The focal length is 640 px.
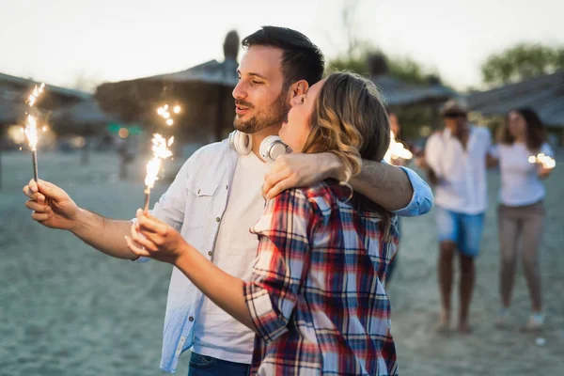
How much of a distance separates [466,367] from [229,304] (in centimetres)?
406

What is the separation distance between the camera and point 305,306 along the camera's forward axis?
5.62ft

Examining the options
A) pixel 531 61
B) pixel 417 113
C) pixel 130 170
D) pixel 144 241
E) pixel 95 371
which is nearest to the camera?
pixel 144 241

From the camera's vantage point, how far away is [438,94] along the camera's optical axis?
14.7 meters

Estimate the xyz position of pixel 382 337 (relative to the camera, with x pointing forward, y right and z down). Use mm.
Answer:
(1851, 288, 431)

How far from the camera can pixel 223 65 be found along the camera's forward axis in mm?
4684

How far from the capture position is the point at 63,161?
140 feet

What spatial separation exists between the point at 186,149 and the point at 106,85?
113ft

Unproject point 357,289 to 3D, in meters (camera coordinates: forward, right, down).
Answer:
(1.79, 0.21, 0.28)

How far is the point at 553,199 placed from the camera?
20.1 meters

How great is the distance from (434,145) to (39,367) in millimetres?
4186

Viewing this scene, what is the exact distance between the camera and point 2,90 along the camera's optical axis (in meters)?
5.43

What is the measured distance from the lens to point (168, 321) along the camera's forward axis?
2.27m

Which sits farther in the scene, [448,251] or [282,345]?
[448,251]

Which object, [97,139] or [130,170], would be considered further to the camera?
[97,139]

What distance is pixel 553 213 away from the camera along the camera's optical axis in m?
16.5

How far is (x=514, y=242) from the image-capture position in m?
6.43

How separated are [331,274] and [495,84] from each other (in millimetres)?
74069

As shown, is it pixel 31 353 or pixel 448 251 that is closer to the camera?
pixel 31 353

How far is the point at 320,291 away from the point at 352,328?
140mm

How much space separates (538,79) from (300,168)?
21.6 feet

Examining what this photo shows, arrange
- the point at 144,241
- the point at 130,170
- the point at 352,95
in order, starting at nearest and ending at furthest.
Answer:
the point at 144,241 < the point at 352,95 < the point at 130,170

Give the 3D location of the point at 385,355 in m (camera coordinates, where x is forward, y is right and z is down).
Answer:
(1.88, 0.30, 0.49)
